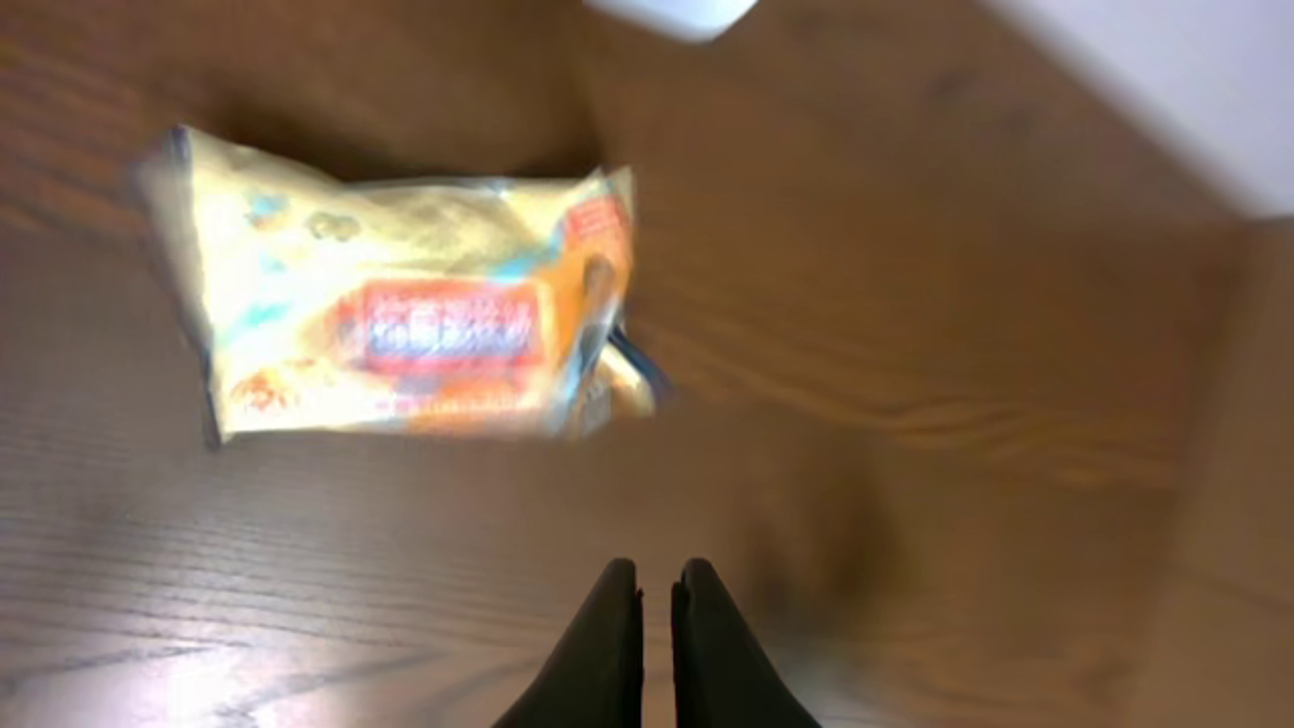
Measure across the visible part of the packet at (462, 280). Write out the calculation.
Physical size ~ 21.3 cm
Endpoints: (172, 284), (626, 279)
Size in pixels = sqrt((626 - 172)**2 + (284 - 279)**2) = 454 px
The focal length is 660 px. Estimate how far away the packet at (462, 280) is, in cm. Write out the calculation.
Distance from the camera = focal length * physical size / size in pixels = 660 * 21.3 / 454 = 31.0 cm
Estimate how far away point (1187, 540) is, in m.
0.765
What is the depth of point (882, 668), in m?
0.555
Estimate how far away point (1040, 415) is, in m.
0.608
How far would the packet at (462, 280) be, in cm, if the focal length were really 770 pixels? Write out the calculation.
Distance from the camera = focal length * physical size / size in pixels = 770 * 21.3 / 454 = 36.1 cm
